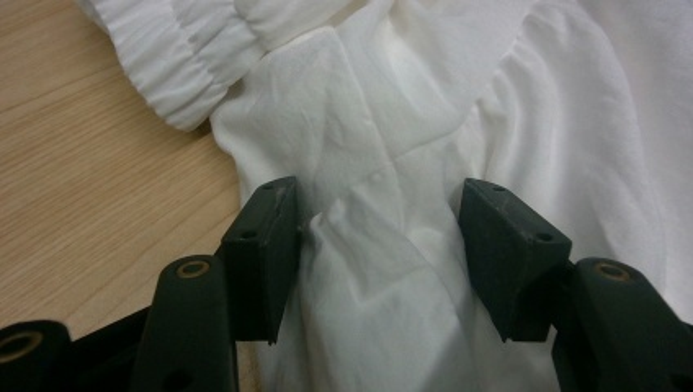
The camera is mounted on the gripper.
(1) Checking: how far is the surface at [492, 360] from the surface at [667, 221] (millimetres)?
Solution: 87 mm.
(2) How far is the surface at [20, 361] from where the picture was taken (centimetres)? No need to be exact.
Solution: 5 cm.
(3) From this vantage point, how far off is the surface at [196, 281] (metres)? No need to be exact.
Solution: 0.06 m.
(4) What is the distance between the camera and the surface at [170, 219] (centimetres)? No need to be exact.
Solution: 12 cm.
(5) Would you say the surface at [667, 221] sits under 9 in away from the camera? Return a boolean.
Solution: True
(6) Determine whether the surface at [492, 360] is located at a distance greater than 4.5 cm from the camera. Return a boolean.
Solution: True
